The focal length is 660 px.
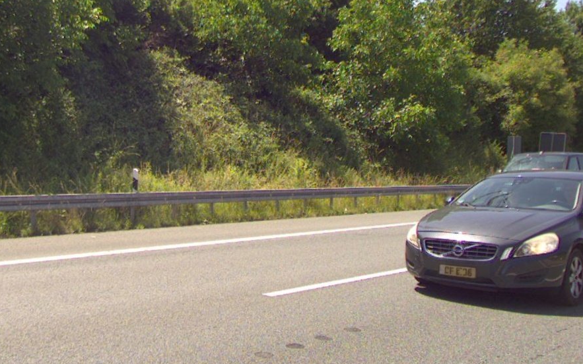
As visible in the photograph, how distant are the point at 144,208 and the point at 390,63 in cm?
1963

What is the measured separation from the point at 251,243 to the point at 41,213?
16.0 feet

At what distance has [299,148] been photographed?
26.2 meters

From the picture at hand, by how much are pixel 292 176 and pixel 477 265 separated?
12.7m

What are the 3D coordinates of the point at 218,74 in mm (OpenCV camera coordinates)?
(-3176, -4493, 28202)

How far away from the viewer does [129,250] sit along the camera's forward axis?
10.7 meters

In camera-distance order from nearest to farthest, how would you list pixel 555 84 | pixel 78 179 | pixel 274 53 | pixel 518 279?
pixel 518 279 < pixel 78 179 < pixel 274 53 < pixel 555 84

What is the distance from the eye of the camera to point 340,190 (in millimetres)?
21615

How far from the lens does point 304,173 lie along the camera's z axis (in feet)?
69.9

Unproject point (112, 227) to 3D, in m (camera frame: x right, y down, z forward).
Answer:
(-3.96, 0.98, 14.16)

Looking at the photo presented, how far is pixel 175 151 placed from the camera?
68.4ft

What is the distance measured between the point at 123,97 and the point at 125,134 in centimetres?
264

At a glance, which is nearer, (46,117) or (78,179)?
(78,179)

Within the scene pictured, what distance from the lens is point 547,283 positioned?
24.8 ft

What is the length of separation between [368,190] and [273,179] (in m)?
3.15

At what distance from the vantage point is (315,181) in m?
21.4

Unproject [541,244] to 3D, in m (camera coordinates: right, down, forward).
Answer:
(2.61, 0.64, 7.74)

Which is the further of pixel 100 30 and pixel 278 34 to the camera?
pixel 278 34

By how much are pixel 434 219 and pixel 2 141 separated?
13417 millimetres

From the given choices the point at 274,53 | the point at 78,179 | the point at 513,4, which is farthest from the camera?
the point at 513,4

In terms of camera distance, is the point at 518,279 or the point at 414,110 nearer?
the point at 518,279

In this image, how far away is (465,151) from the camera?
3789 centimetres

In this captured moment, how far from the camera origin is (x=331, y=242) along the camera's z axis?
41.6ft
